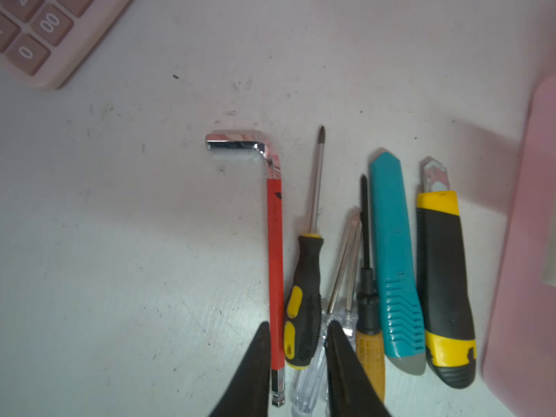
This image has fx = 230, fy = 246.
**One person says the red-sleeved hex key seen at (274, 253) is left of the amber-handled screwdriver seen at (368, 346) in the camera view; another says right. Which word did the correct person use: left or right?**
Left.

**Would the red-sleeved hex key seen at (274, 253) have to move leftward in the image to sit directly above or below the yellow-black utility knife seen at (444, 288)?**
No.

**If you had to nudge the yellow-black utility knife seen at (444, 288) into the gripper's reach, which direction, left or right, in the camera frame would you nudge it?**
Left.

